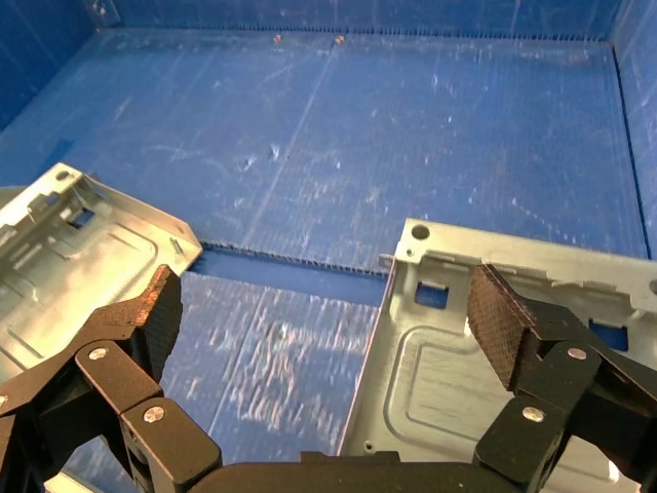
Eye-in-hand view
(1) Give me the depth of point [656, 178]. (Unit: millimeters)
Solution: about 246 mm
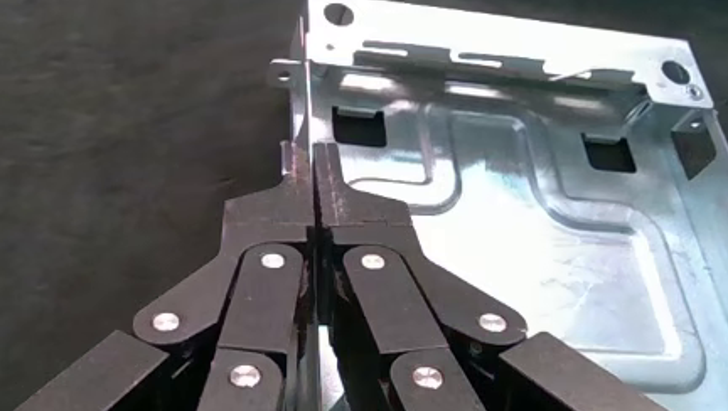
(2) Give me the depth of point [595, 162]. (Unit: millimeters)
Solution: about 199 mm
